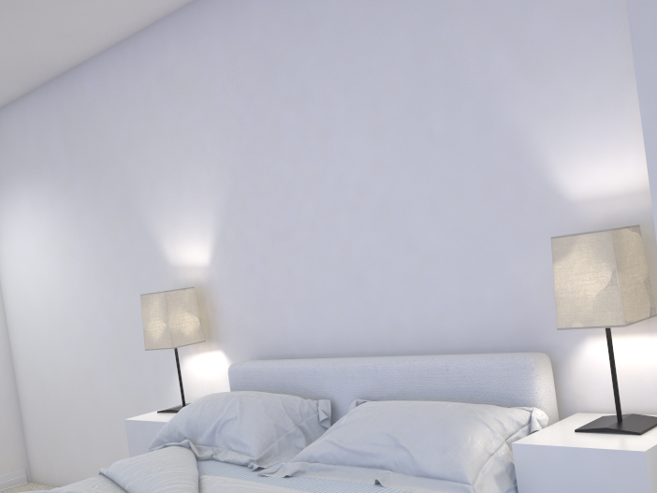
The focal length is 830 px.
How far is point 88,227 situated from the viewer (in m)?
4.78

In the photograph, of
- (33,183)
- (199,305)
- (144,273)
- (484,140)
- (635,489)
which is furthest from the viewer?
(33,183)

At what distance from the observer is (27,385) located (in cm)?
554

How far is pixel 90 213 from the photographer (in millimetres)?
4753

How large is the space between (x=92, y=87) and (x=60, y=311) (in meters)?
1.42

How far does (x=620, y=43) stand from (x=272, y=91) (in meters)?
1.55

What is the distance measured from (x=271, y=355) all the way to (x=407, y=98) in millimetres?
1346

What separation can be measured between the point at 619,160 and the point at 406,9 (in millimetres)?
991

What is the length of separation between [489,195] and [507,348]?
54 centimetres

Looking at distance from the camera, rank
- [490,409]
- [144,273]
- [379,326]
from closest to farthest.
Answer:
[490,409] < [379,326] < [144,273]

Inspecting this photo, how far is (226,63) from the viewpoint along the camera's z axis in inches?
149

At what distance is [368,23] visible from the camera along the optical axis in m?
3.20

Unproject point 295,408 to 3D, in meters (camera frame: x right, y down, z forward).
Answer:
(-0.13, 0.63, 3.21)

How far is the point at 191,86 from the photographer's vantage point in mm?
3993

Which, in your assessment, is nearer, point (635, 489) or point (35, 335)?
point (635, 489)

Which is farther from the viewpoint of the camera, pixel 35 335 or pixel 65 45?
pixel 35 335

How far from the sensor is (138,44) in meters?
4.27

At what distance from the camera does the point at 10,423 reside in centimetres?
559

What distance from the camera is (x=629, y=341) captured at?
8.43 feet

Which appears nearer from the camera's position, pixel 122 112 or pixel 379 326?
pixel 379 326

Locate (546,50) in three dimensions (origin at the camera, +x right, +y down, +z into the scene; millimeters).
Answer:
(694, -625, 2697)

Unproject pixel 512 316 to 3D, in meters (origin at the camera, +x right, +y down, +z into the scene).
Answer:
(0.63, 0.24, 2.86)

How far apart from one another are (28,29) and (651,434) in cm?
327
